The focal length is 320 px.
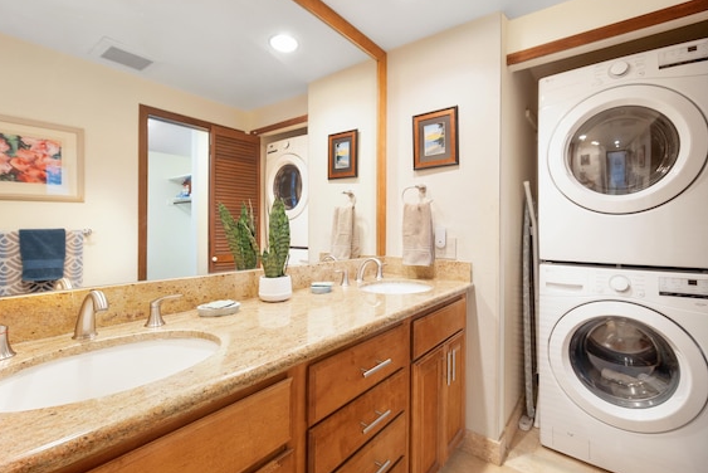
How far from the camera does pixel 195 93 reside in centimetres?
113

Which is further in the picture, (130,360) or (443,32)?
(443,32)

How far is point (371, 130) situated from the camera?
1969 mm

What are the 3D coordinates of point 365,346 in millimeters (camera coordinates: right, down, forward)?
(37, 332, 967)

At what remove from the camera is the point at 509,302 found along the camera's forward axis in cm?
176

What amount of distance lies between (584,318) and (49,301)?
1995 millimetres

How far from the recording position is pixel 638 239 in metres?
1.38

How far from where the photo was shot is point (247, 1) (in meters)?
1.33

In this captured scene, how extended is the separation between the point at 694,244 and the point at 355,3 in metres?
1.90

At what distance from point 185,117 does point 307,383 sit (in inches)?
37.5

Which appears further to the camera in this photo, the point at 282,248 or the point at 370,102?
the point at 370,102

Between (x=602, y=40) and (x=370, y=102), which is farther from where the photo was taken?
(x=370, y=102)

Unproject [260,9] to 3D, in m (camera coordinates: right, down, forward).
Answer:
(-0.40, -0.99, 1.38)

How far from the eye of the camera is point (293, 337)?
0.82m

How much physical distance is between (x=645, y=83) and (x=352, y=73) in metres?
1.42

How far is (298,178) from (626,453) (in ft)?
6.48

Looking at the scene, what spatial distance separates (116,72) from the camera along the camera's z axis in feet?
3.11

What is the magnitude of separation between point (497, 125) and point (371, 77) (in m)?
0.83

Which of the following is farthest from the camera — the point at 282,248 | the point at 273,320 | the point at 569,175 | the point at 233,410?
the point at 569,175

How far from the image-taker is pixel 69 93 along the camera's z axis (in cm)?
87

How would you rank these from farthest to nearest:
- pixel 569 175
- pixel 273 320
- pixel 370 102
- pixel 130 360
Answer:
1. pixel 370 102
2. pixel 569 175
3. pixel 273 320
4. pixel 130 360

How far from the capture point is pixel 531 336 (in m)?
1.91

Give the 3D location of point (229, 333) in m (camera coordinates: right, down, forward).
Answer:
(-0.33, 0.26, 0.86)
